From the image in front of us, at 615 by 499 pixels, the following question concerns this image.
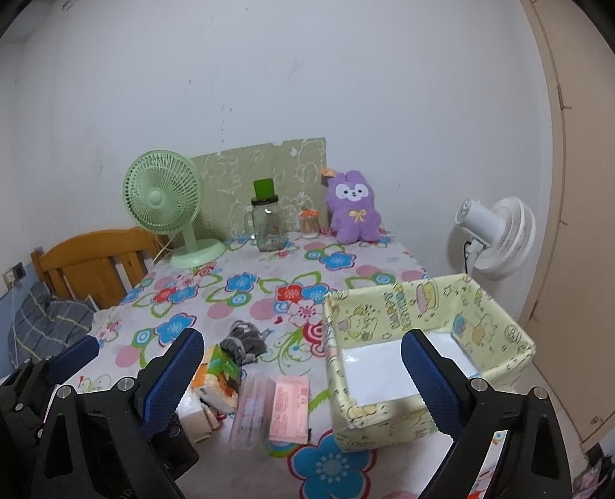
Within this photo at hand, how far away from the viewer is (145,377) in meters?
0.068

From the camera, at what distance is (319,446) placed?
19.7 cm

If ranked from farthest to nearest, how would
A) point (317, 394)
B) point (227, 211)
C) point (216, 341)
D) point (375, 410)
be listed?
point (227, 211), point (216, 341), point (317, 394), point (375, 410)

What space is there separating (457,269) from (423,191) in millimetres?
372

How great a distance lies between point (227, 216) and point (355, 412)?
0.726m

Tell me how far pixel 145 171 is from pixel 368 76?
675mm

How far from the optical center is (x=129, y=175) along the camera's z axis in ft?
1.580

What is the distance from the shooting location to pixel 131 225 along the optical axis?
75.0cm

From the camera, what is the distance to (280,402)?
0.241m

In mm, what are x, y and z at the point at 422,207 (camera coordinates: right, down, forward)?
(394, -146, 785)

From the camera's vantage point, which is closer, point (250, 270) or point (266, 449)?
point (266, 449)

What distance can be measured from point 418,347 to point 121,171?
963 millimetres

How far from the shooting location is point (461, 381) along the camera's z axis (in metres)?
0.068

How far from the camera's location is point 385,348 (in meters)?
0.300

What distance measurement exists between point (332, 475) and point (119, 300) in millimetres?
1065

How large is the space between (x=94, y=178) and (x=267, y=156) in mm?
688

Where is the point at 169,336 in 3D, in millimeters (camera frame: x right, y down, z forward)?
(-240, 150, 371)

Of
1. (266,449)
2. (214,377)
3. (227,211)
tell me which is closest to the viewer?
(266,449)

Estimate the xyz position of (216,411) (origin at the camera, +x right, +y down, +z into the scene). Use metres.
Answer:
(-0.104, 0.184, 0.229)

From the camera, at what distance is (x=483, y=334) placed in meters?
0.228

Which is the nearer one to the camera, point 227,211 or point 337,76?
point 337,76

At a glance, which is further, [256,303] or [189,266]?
[189,266]

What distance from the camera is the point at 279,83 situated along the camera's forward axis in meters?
0.619
